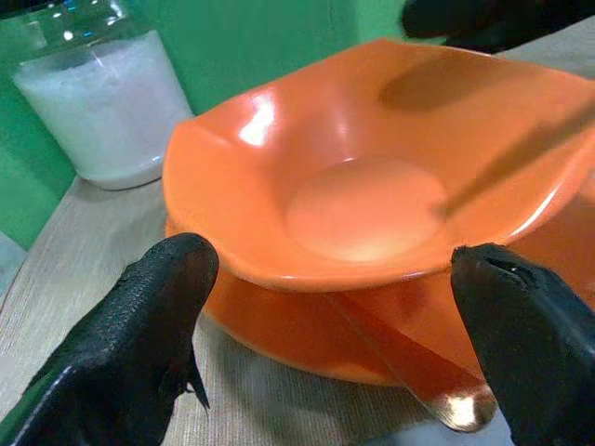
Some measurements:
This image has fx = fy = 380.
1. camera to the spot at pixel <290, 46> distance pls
It's about 34 centimetres away.
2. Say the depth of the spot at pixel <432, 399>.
I'd estimate 12 centimetres.
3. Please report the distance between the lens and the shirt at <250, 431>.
I can't see the shirt here.
